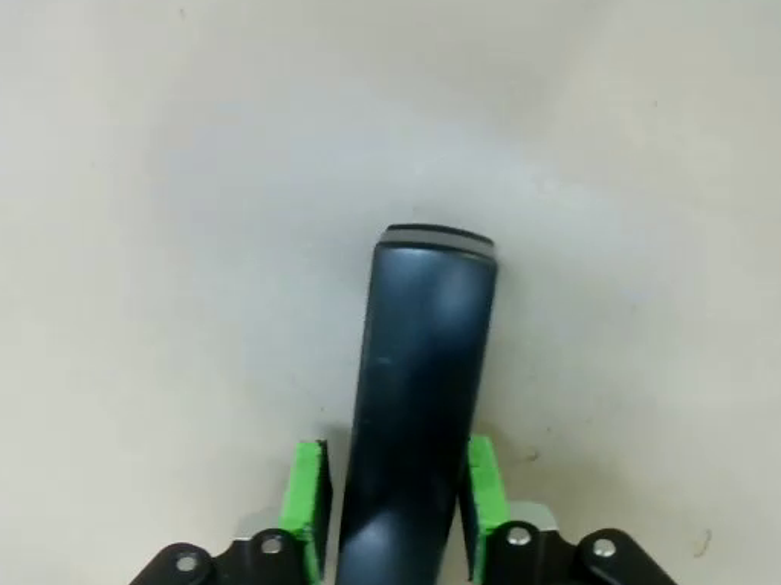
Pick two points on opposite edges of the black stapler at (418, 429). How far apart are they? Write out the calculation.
Real span ≈ 2.6 cm
Opposite edges: (354, 420), (469, 437)
Apparent span = √((469 − 354)² + (437 − 420)²) = 116 px
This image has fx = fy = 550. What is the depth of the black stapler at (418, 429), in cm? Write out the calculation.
Distance from the camera = focal length × real span / apparent span = 550 × 2.6 / 116 = 12.3 cm
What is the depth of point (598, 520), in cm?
16.5
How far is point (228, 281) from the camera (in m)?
0.176
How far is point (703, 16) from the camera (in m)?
0.147
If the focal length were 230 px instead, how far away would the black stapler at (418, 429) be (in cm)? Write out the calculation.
Distance from the camera = focal length × real span / apparent span = 230 × 2.6 / 116 = 5.2 cm
